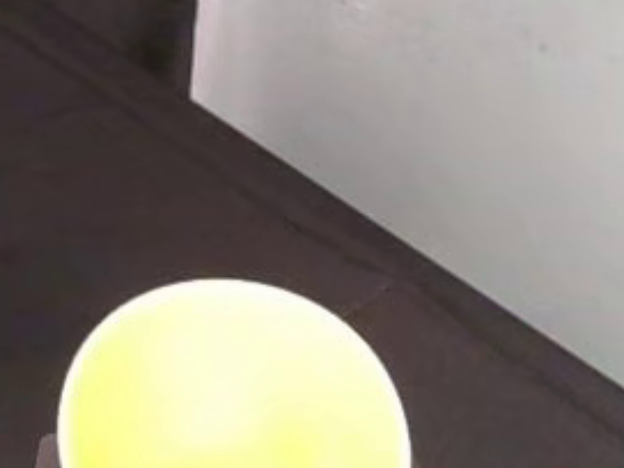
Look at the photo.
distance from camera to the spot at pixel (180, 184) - 583 mm
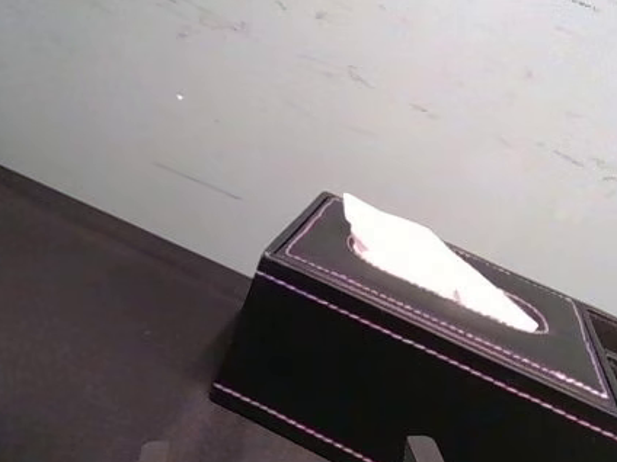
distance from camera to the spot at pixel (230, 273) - 435 mm
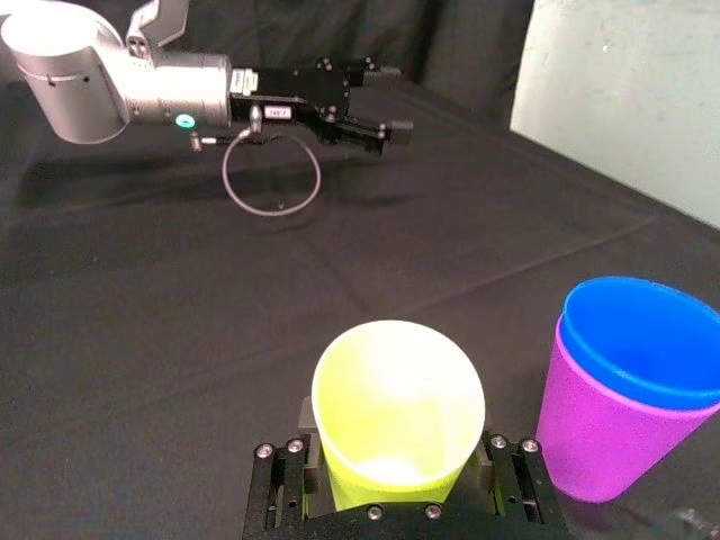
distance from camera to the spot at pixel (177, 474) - 218 mm
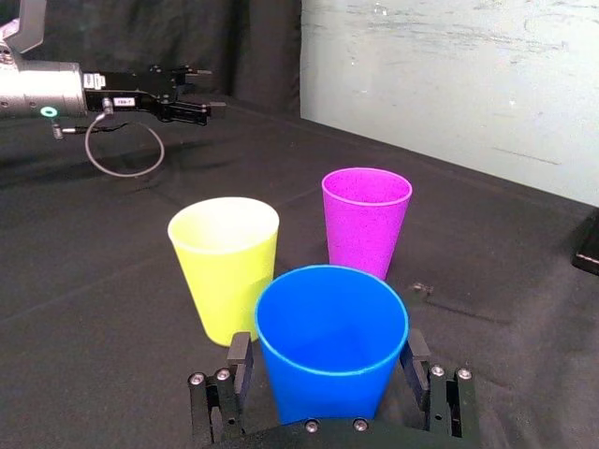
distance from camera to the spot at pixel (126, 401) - 206 mm
